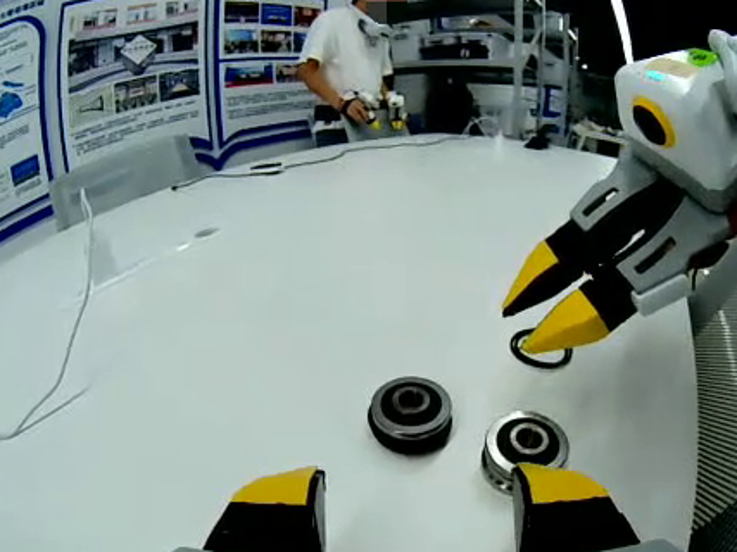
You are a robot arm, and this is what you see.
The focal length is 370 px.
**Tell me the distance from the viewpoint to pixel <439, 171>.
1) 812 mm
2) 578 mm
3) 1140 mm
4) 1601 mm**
1

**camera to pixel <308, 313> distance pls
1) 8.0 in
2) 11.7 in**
2

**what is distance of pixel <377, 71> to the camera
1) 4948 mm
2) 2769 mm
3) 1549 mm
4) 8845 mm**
3

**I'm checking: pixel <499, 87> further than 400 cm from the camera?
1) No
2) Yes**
1

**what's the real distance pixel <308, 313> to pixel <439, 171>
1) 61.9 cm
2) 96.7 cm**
1

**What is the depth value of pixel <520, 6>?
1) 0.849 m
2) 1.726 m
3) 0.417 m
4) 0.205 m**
2

